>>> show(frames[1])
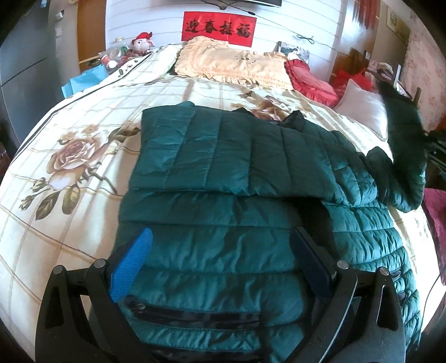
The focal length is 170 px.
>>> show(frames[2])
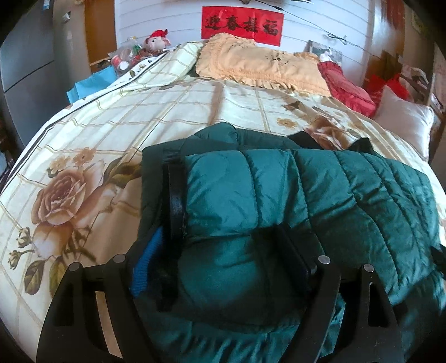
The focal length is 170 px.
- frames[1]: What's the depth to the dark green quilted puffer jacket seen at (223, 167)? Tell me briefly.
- It's roughly 20 cm from the lens.
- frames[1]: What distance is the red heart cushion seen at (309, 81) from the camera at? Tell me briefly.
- Approximately 77 cm.
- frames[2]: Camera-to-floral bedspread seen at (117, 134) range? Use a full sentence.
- The camera is 28 cm from the floral bedspread seen at (117, 134).
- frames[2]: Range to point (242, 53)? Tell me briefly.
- Somewhere near 65 cm.
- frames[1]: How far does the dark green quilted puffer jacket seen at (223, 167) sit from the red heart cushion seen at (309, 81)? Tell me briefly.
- They're about 95 cm apart.
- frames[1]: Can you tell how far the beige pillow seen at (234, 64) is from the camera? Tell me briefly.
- I'd say 76 cm.
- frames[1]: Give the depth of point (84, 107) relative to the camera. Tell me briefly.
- Around 38 cm.
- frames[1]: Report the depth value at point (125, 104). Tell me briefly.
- It's 41 cm away.
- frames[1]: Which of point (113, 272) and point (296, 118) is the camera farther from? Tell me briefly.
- Point (296, 118), I'd say.
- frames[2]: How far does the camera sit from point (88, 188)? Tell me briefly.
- The camera is 19 cm from point (88, 188).
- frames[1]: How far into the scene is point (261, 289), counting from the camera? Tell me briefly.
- Roughly 12 cm from the viewpoint.
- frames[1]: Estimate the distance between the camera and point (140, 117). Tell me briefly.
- Point (140, 117) sits about 35 cm away.
